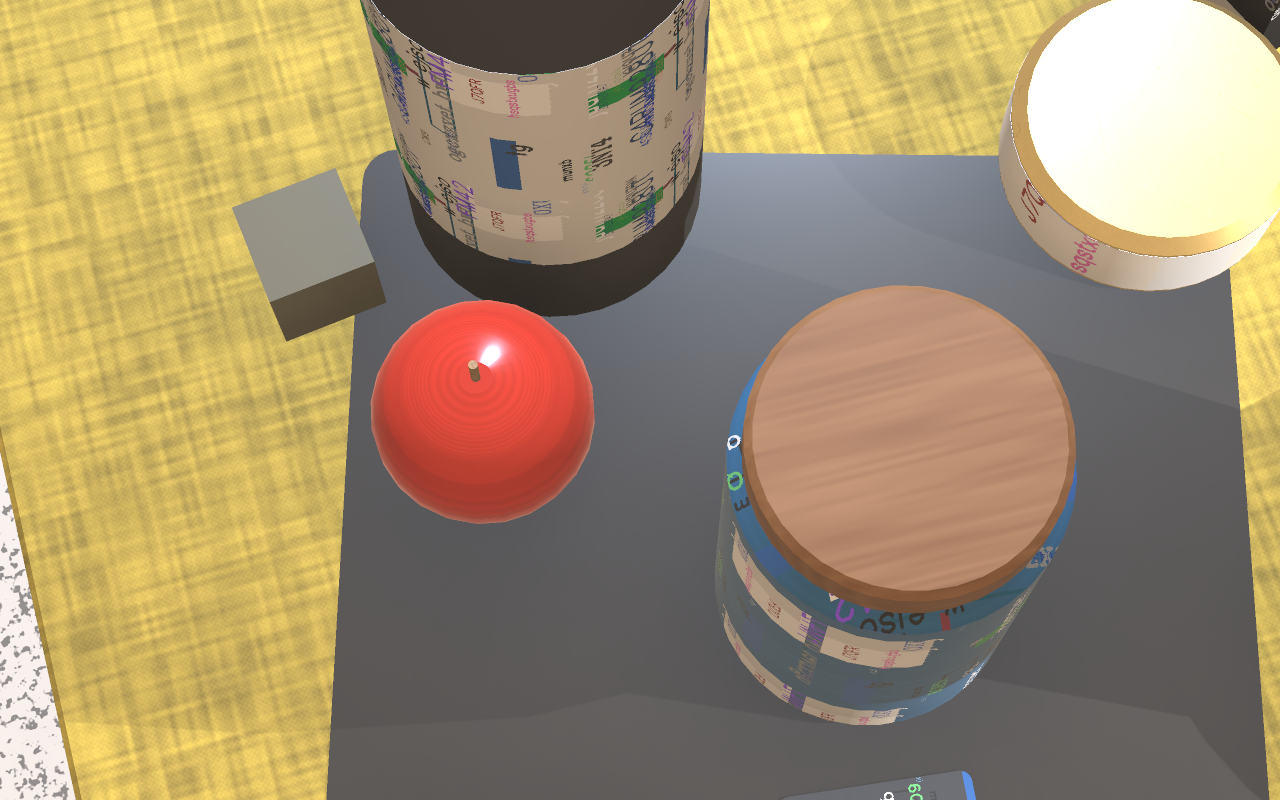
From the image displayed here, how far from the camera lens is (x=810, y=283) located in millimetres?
682

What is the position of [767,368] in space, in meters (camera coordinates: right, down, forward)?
(0.029, -0.007, 0.531)

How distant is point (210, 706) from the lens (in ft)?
2.105

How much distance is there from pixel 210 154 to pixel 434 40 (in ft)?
0.619

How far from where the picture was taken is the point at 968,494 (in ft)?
1.708

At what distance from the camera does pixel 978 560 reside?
51.5cm

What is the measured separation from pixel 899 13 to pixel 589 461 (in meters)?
0.173

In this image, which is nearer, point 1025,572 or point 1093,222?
point 1025,572

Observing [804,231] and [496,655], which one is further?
[804,231]

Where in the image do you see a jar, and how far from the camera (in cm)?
[890, 501], 52.0 cm

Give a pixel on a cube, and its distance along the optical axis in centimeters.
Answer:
(310, 254), 65.2 centimeters

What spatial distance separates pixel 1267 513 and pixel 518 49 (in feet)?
0.894

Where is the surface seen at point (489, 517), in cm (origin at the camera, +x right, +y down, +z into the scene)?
(-4.1, 3.2, 62.8)

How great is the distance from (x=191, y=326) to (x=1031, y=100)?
0.832 feet

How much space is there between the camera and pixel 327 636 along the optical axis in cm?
64.8

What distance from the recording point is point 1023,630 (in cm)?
64.7

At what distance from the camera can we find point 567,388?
621 millimetres

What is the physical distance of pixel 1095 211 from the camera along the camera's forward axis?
0.651 meters

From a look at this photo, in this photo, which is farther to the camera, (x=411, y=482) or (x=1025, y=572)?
(x=411, y=482)
